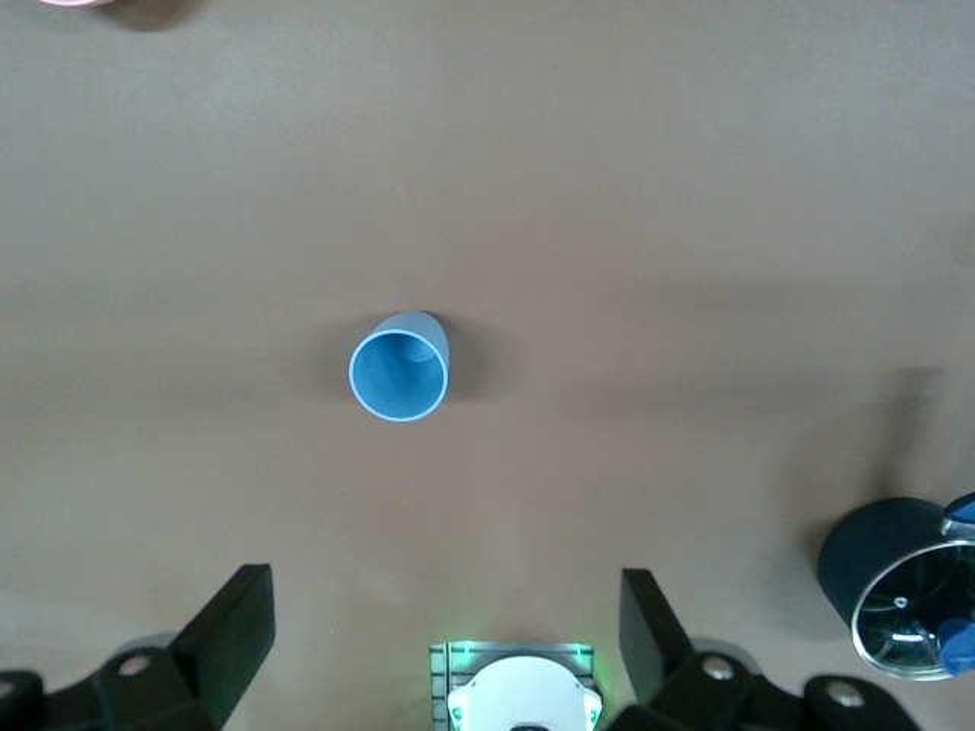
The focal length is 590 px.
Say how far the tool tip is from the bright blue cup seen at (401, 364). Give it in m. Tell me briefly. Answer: The distance separating the bright blue cup seen at (401, 364) from the fingertips is 0.394 m.
